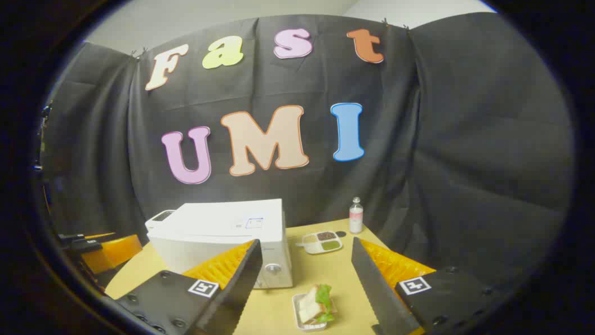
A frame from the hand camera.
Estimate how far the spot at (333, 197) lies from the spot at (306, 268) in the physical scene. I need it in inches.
17.0 inches.
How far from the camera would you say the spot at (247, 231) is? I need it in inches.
17.4 inches.
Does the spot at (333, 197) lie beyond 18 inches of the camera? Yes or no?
Yes.
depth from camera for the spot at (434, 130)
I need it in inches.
27.4 inches.
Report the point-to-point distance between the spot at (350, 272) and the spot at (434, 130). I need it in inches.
32.5 inches.
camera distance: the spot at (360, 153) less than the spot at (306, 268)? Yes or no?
No.
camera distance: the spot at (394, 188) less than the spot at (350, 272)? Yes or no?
No.
